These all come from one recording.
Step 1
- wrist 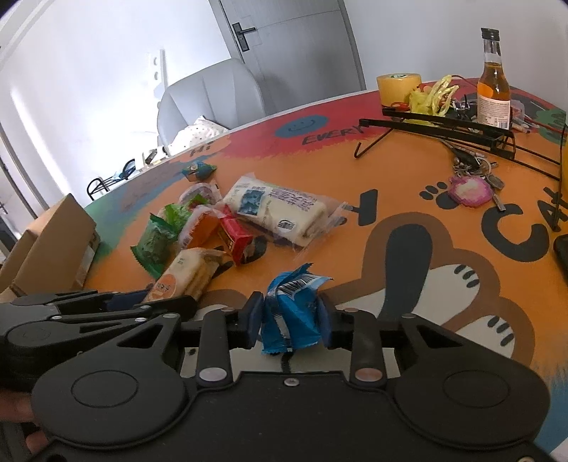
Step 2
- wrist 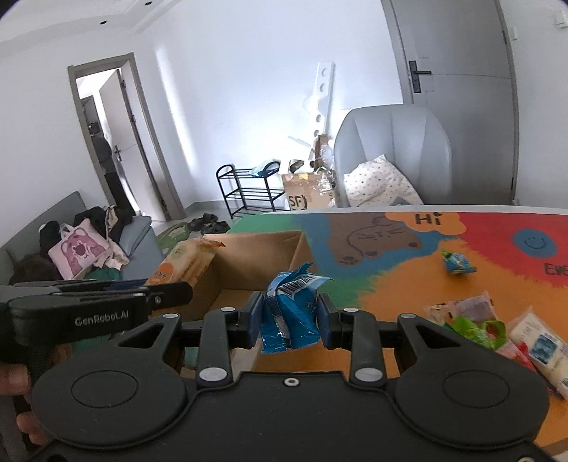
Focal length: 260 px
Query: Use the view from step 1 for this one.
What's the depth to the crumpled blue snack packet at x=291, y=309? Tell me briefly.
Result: About 0.124 meters.
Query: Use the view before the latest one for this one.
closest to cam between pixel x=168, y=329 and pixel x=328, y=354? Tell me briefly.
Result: Pixel x=168, y=329 sits closer.
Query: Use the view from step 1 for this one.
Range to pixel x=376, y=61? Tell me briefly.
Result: Its depth is about 1.329 meters.
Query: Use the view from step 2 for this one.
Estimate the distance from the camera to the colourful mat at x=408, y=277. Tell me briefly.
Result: 0.350 meters.
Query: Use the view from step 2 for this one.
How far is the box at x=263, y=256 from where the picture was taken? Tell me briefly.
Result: Close to 0.355 meters.
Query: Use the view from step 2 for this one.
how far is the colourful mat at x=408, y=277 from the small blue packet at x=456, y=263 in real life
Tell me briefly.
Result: Approximately 0.074 meters.
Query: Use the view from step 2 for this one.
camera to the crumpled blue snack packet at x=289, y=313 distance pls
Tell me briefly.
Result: 0.124 meters from the camera.
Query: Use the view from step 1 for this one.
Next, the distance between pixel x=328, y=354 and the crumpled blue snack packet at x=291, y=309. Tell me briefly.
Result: Straight line: 0.048 meters.
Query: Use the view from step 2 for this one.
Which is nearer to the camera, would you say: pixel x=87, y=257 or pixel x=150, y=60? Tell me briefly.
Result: Pixel x=87, y=257, it seems.
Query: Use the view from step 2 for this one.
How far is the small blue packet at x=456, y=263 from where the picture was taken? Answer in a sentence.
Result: The camera is 0.307 meters from the small blue packet at x=456, y=263.
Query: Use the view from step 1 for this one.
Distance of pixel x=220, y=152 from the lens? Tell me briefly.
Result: Close to 0.458 meters.
